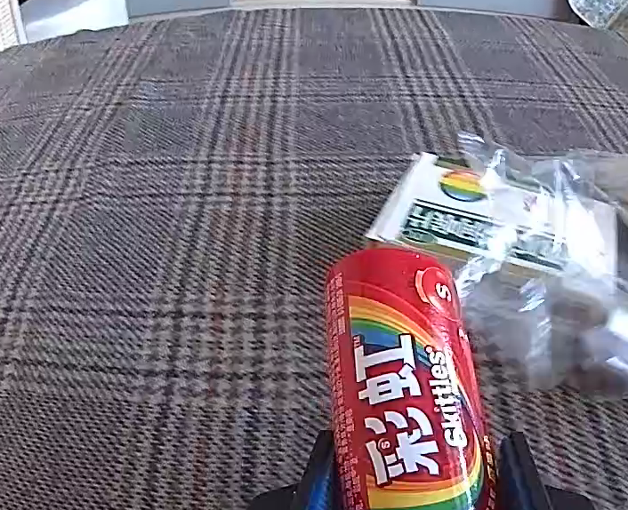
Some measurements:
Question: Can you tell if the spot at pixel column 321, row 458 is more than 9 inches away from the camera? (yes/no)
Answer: no

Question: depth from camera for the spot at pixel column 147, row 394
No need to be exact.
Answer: 8 inches

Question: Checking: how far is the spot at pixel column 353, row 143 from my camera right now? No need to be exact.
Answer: 12 inches

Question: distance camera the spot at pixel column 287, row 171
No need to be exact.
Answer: 11 inches

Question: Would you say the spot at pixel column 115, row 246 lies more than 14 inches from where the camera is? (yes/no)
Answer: no

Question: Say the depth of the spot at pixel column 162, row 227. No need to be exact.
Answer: 10 inches

